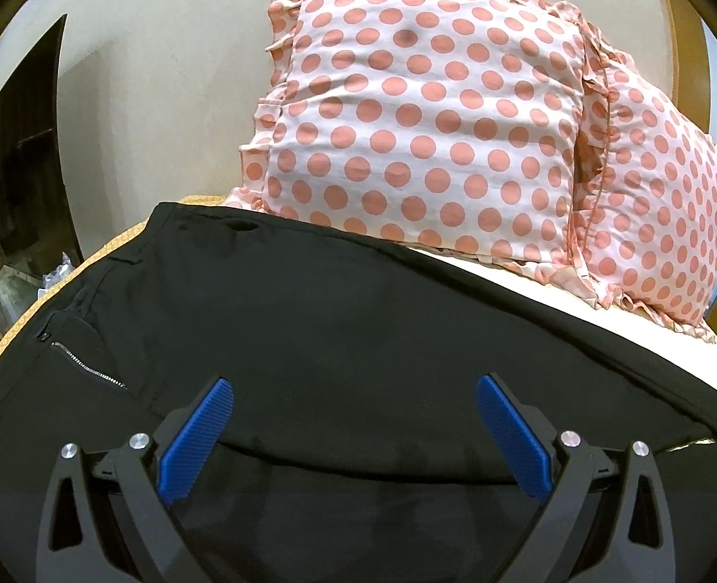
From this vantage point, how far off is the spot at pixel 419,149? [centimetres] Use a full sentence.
The spot at pixel 419,149 sits 28.8 cm from the camera.

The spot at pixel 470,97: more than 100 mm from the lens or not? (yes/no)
Yes

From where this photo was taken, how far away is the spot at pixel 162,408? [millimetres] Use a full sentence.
The spot at pixel 162,408 has a depth from the camera of 132 mm.

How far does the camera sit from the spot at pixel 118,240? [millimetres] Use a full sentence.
Relative to the camera, the spot at pixel 118,240 sits at a depth of 307 mm.

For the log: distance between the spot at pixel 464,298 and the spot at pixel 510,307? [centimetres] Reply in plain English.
Straight-line distance, the spot at pixel 464,298 to the spot at pixel 510,307: 4.1 cm.

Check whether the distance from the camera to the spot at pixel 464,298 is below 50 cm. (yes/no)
Yes

